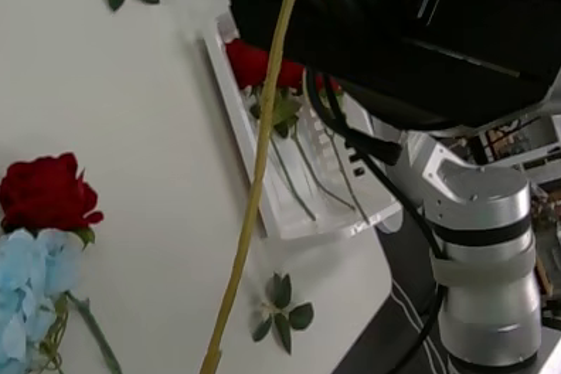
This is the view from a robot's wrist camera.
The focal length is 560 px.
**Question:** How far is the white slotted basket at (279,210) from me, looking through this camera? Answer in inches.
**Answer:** ~32.7in

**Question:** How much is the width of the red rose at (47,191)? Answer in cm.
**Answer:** ~7.4cm

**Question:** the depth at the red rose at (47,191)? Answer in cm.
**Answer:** ~45.4cm

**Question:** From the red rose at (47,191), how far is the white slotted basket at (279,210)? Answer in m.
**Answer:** ~0.431m

